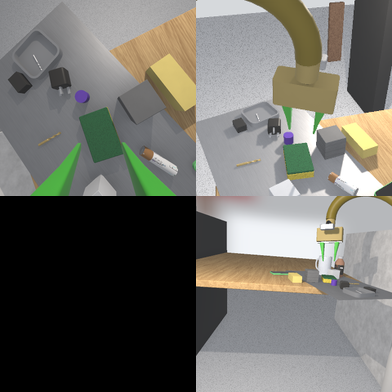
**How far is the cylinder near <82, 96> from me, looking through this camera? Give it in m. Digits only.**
0.230

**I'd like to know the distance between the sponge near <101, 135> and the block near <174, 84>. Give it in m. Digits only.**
0.176

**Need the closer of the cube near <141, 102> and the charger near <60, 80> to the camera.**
cube

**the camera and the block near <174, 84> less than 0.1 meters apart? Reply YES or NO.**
NO.

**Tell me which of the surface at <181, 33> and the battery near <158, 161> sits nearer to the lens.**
battery near <158, 161>

